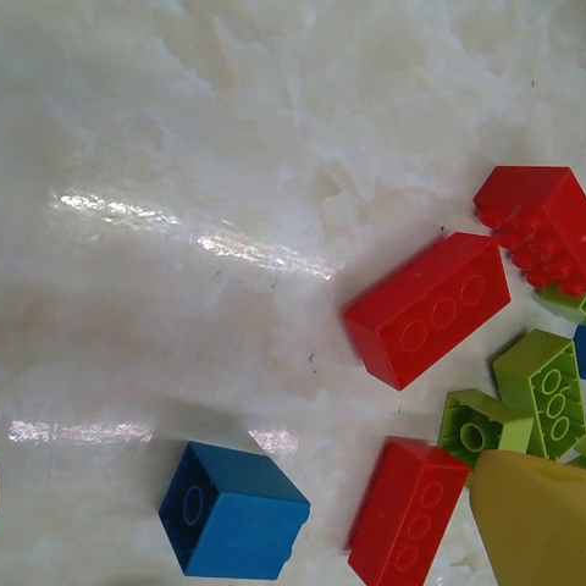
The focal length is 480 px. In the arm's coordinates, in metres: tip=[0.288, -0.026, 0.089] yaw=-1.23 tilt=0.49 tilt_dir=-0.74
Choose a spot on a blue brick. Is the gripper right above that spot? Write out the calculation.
Blue brick: pixel (238, 506)
Going straight down, the gripper lands at: (135, 350)
Offset right in the image ≈ 0.025 m
Offset up in the image ≈ -0.047 m
Image right, in the arm's axes = (cos(yaw), sin(yaw)) = (cos(-1.23), sin(-1.23)) = (0.334, -0.942)
Image up, in the arm's axes = (-sin(yaw), cos(yaw)) = (0.942, 0.334)
Move = offset right × image right + offset up × image up = 0.025 × (0.334, -0.942) + (-0.047) × (0.942, 0.334) = (-0.036, -0.039) m
Goal = tip + move = (0.288, -0.026) + (-0.036, -0.039) = (0.252, -0.065) m
Distance to move = √((-0.036)² + (-0.039)²) = 0.053 m
Lined up (within 0.02 m)? 0.053 ≥ 0.02, so no
